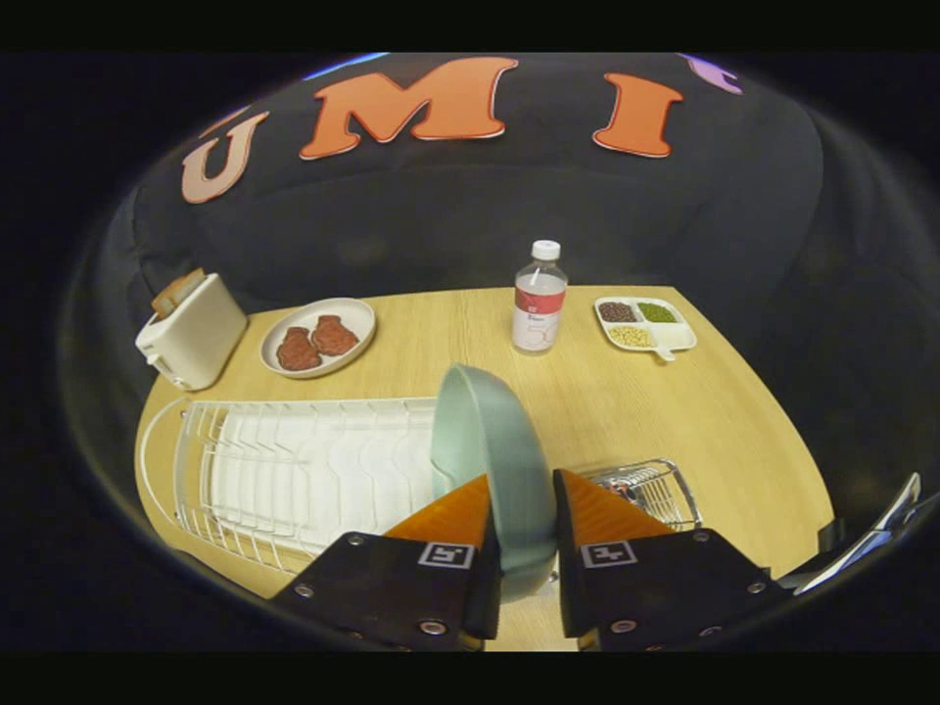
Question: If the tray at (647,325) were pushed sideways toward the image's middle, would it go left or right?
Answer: left

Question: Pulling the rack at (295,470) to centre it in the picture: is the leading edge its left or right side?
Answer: right

